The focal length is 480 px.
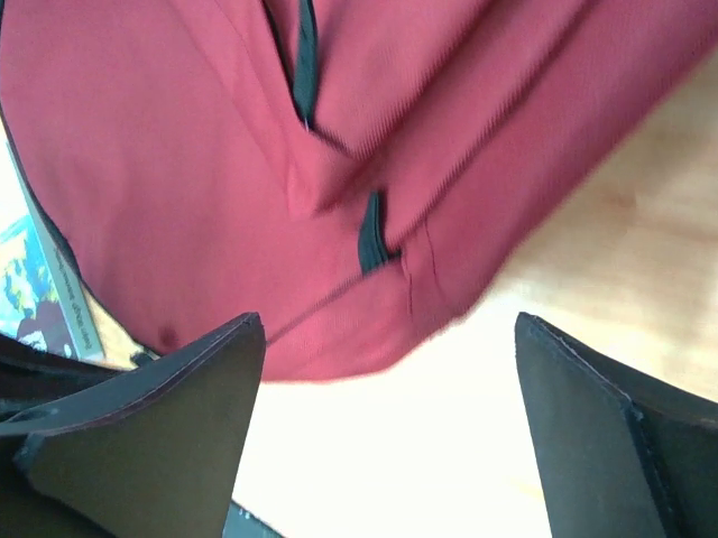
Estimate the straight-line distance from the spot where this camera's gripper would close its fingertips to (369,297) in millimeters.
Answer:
46

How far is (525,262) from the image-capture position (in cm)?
19.6

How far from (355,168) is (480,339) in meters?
0.096

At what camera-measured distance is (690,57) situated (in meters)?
0.126

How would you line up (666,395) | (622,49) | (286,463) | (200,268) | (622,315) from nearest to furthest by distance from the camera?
(666,395), (622,49), (622,315), (200,268), (286,463)

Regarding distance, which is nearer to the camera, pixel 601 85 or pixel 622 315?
pixel 601 85

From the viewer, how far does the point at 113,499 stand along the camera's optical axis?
7.3 cm

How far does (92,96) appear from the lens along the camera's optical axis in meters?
0.266

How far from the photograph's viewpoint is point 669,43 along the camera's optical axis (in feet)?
0.403

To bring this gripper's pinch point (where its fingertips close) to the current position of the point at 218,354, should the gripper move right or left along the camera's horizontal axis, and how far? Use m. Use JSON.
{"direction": "left", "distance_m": 0.036}

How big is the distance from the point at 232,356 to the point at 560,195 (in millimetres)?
110

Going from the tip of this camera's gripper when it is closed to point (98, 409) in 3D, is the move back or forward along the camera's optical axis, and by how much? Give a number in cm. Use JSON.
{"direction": "back", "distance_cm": 7.2}

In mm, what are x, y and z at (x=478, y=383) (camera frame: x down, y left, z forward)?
(53, -56, 220)

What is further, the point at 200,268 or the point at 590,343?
the point at 200,268

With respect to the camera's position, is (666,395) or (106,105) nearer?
(666,395)

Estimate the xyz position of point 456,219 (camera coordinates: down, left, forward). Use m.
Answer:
(-0.017, -0.034, 0.164)

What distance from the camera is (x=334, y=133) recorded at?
6.91 inches

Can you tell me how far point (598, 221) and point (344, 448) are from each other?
18.7 cm

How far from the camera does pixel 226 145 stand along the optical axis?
0.224 metres

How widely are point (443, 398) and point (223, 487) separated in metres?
0.137

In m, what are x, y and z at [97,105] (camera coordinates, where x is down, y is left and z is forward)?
(-0.088, 0.141, 0.266)

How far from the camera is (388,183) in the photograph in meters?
0.178

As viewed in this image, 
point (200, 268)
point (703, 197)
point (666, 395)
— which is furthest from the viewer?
point (200, 268)

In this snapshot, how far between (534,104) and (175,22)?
0.558 feet

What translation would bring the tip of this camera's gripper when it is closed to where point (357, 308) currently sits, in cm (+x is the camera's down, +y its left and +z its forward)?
(-0.1, 0.4, 5.1)

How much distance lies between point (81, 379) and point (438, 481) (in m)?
0.195

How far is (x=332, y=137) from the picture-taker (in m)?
0.177
